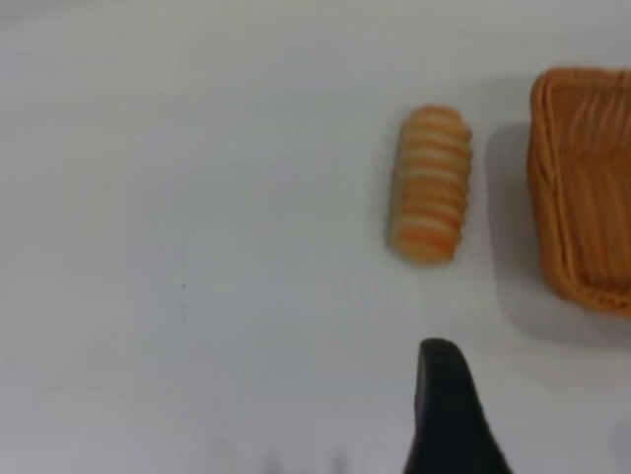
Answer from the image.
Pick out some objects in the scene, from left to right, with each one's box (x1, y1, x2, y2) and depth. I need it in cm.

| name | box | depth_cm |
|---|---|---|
| bread loaf | [388, 106, 471, 265] | 49.0 |
| brown wicker basket | [527, 68, 631, 316] | 53.4 |

